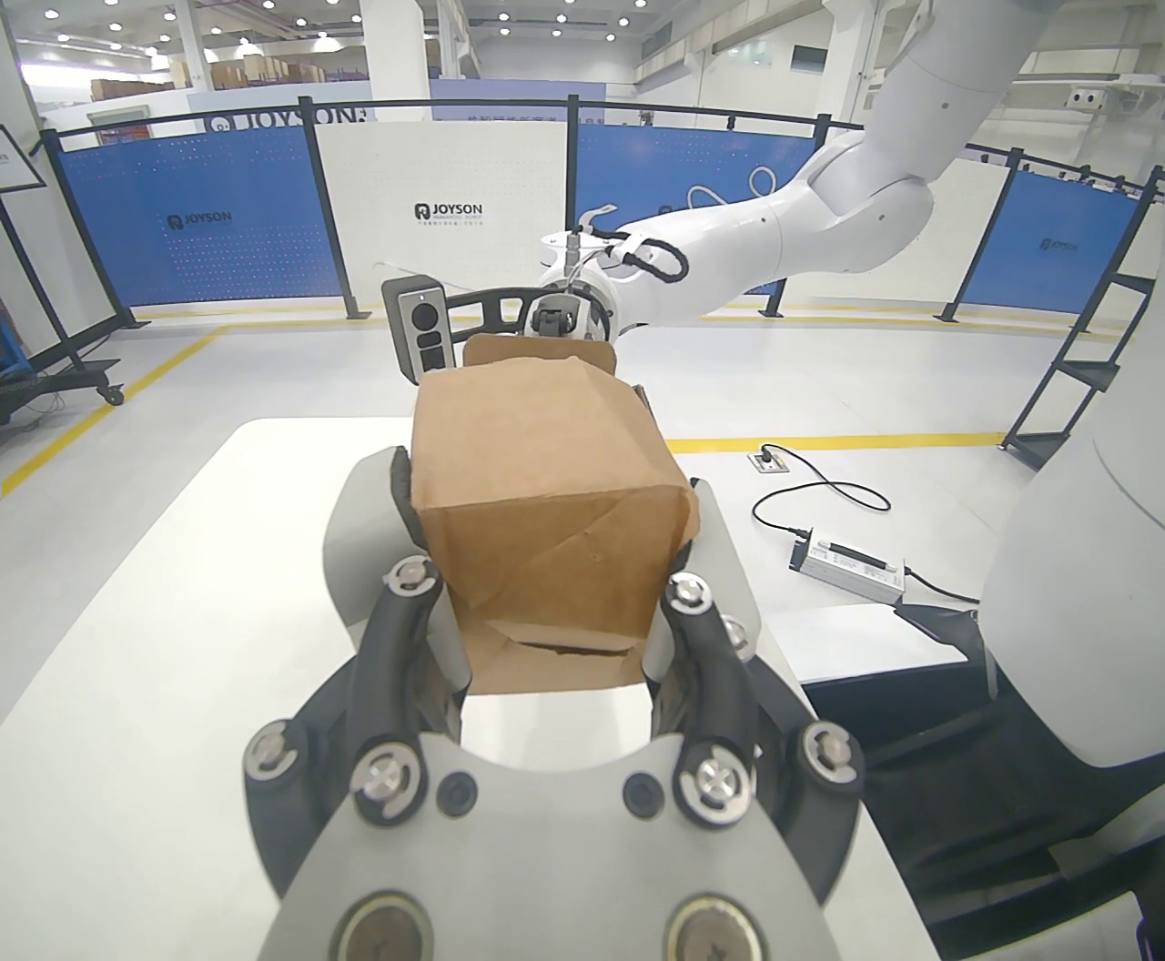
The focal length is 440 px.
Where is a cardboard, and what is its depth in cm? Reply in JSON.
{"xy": [556, 505], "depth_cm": 9.8}
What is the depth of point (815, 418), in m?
1.910
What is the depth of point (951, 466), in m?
1.626
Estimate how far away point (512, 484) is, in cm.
10.1
